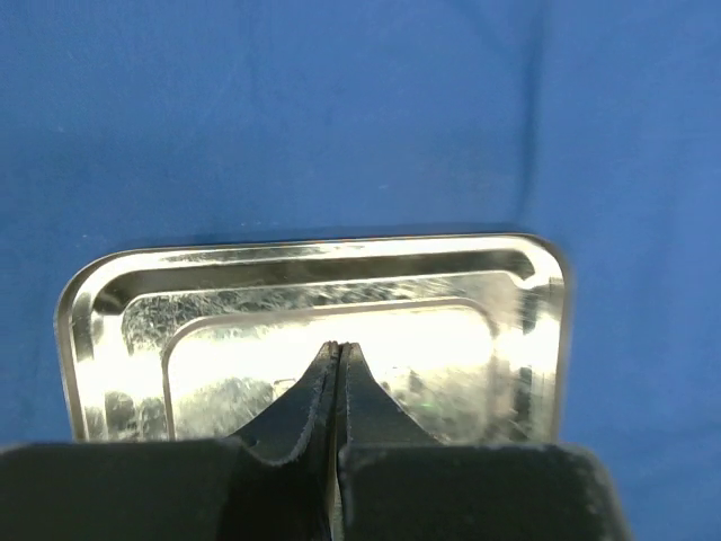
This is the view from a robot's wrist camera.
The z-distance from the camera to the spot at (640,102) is 232 millimetres.
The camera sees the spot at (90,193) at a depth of 182 millimetres.
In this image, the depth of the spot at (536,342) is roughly 245 millimetres.
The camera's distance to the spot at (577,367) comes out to 256 millimetres.
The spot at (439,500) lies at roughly 31 millimetres from the camera.
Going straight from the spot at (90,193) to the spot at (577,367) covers 266 millimetres.
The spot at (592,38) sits 218 millimetres from the camera.
